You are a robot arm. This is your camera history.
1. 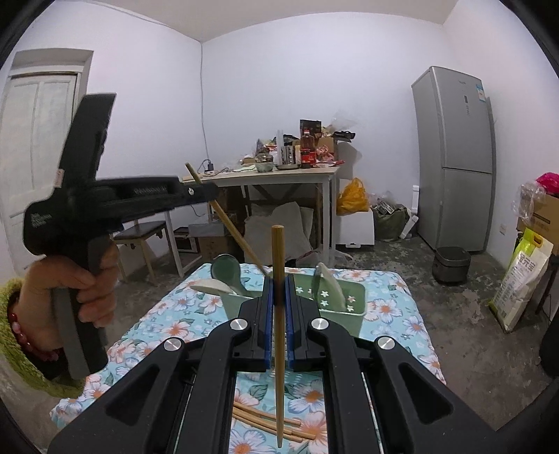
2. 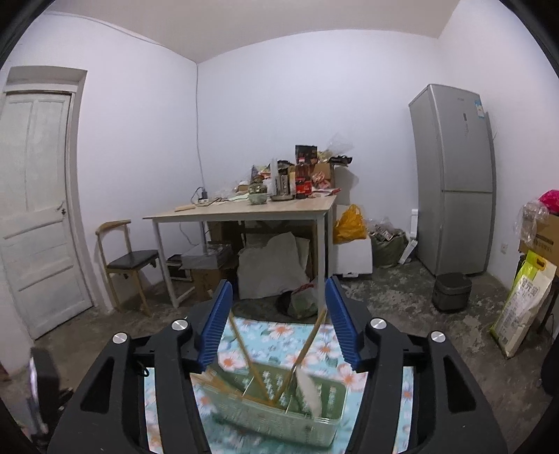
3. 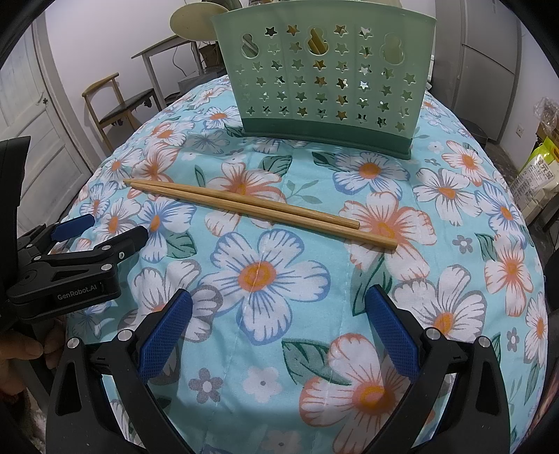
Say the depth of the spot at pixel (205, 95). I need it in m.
0.29 metres
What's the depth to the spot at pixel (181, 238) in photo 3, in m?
0.14 metres
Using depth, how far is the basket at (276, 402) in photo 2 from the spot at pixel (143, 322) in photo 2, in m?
1.48 metres
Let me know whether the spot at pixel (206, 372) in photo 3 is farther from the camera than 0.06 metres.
Yes
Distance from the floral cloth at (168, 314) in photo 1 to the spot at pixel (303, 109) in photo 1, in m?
2.28 metres
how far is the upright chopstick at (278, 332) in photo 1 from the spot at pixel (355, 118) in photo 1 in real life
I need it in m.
2.10 metres
